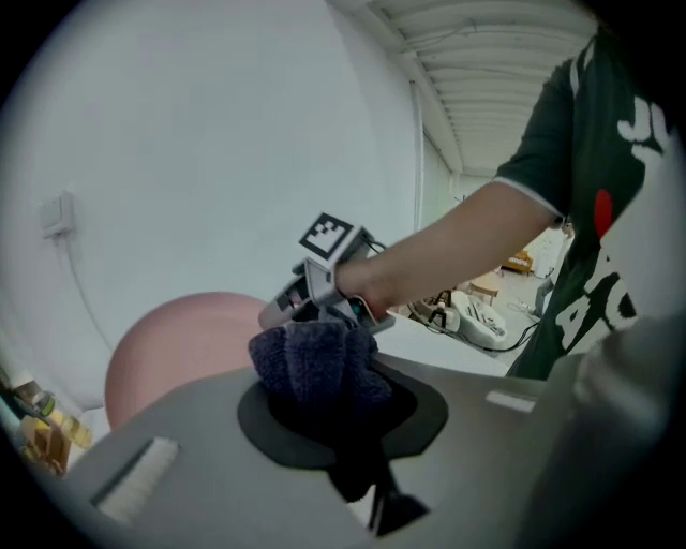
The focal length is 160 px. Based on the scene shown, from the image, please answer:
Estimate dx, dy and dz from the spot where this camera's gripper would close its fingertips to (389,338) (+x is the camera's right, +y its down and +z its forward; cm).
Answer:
(14.3, 14.3, 33.8)

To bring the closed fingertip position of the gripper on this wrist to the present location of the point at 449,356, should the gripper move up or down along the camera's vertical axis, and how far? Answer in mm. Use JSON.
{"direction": "down", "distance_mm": 167}

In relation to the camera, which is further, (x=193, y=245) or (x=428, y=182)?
(x=428, y=182)

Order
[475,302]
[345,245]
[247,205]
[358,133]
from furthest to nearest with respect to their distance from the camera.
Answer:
1. [475,302]
2. [358,133]
3. [247,205]
4. [345,245]

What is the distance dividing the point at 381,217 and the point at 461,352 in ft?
2.568

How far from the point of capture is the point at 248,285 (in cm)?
45.4

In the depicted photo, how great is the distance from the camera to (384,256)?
17.4 cm

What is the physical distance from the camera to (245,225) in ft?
1.359

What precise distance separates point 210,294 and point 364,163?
825 mm

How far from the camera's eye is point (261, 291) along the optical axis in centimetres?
48.7

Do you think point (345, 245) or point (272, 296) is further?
point (272, 296)

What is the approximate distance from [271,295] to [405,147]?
1339 mm

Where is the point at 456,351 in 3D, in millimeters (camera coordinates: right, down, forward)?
(323, 218, 361)

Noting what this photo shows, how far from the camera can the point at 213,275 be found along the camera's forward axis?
0.378 metres

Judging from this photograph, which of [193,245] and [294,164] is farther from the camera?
[294,164]

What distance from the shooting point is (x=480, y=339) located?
1103 millimetres

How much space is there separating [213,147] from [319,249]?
43.1 cm

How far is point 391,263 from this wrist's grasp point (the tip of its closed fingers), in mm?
100

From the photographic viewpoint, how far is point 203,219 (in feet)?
1.075

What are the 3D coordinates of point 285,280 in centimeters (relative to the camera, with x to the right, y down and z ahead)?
(-18.5, 2.8, 54.5)

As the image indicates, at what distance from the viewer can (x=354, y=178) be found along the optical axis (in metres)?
0.676

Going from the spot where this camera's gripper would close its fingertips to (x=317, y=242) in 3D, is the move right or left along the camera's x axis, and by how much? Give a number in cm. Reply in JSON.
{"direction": "left", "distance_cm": 3.2}

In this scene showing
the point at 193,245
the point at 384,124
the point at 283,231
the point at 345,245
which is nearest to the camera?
the point at 345,245

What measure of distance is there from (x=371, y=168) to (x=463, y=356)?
2.901 feet

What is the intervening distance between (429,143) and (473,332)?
228.7 cm

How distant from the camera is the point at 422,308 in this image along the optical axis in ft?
4.287

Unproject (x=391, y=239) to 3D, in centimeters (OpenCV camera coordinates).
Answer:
(36.5, -22.6, 106.9)
